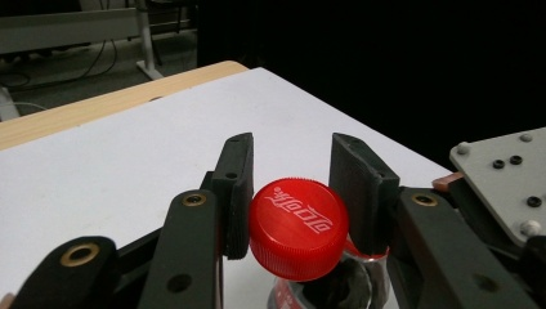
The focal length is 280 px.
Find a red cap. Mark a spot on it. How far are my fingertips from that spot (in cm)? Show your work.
Where the fingertips would meet: at (298, 159), depth ≈ 11.2 cm
Red cap: at (298, 220), depth ≈ 8.3 cm
Ahead = object depth − fingertip depth = 8.3 − 11.2 = -2.9 cm
Right of the fingertips ≈ -0.2 cm
Down from the fingertips ≈ 1.8 cm
Distance = √(ahead² + right² + down²) = √((-2.9)² + (-0.2)² + 1.8²) = 3.4 cm
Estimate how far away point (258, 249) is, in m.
0.079
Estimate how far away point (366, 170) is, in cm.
7.9
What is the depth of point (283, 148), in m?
0.453
